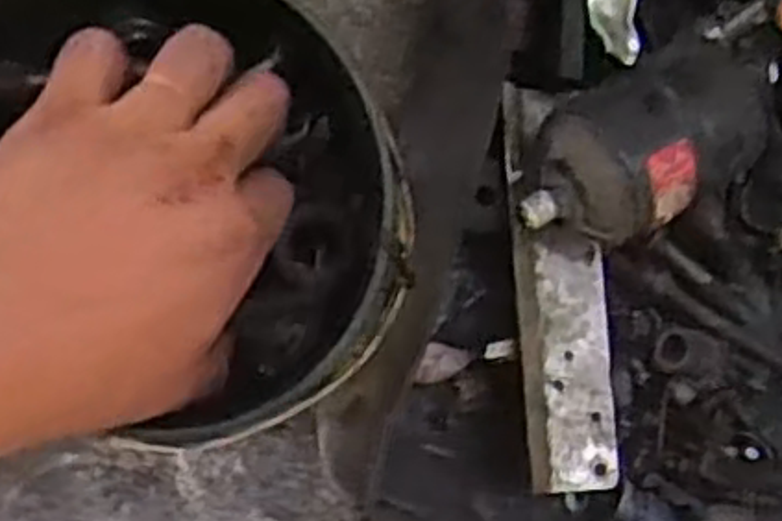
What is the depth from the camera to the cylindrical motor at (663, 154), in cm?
56.1
